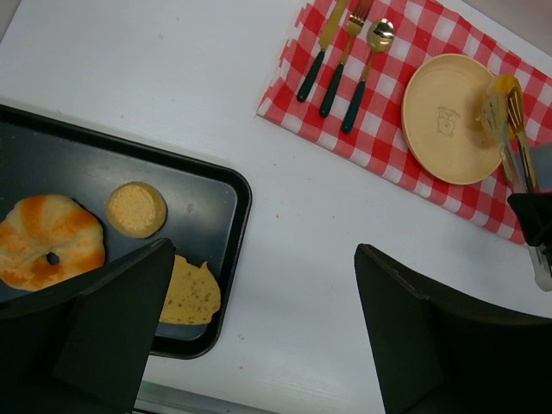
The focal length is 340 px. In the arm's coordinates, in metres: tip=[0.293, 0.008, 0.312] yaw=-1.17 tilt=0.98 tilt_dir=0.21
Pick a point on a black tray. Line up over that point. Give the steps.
Black tray: pixel (219, 185)
Going straight down, the gripper lands at: (210, 238)
Gap right in the image ≈ 0.011 m
Gap up in the image ≈ 0.069 m
Image right, in the arm's axes = (cos(yaw), sin(yaw)) = (cos(-1.17), sin(-1.17)) = (0.390, -0.921)
Image up, in the arm's axes = (-sin(yaw), cos(yaw)) = (0.921, 0.390)
Move = gap right × image right + gap up × image up = 0.011 × (0.390, -0.921) + 0.069 × (0.921, 0.390) = (0.068, 0.017) m
New position = tip + move = (0.293, 0.008) + (0.068, 0.017) = (0.361, 0.025) m
Length of the move = √(0.068² + 0.017²) = 0.070 m
Already lined up (within 0.02 m)? 0.070 ≥ 0.02, so no
